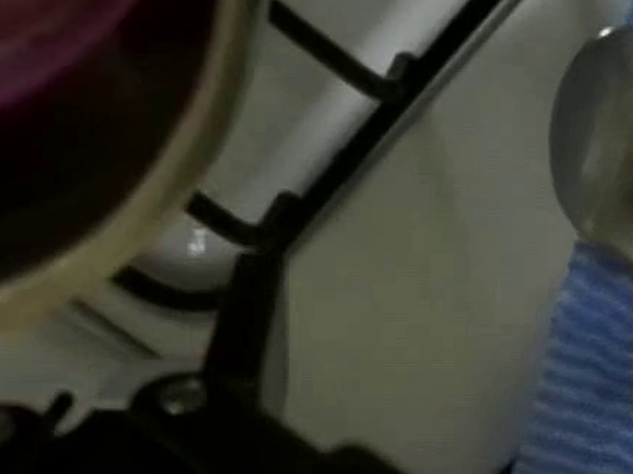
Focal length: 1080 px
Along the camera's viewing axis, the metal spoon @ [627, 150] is 0.26m out.
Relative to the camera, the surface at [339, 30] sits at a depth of 0.30m.
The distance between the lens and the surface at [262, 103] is 0.32m.
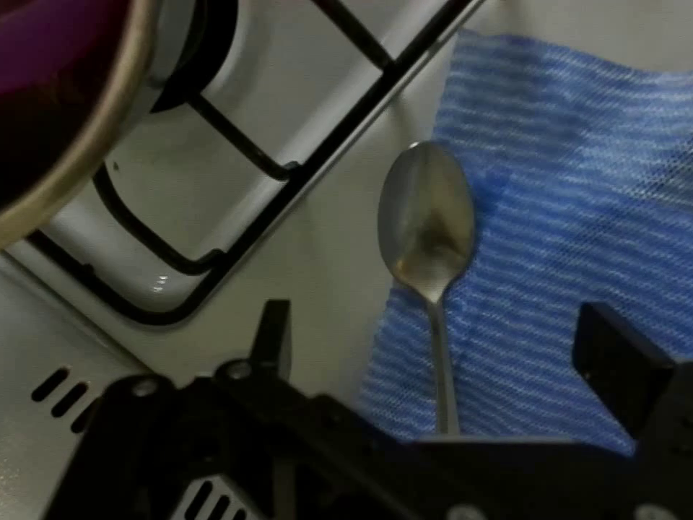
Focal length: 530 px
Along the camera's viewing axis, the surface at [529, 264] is 0.22m out.
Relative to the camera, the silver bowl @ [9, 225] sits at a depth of 0.12m.
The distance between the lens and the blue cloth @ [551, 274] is 0.21m.
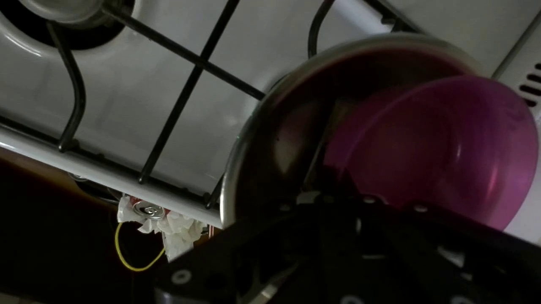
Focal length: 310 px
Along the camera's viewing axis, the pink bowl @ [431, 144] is 0.20m out.
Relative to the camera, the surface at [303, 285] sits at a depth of 0.08m.
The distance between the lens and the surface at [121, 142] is 0.27m.
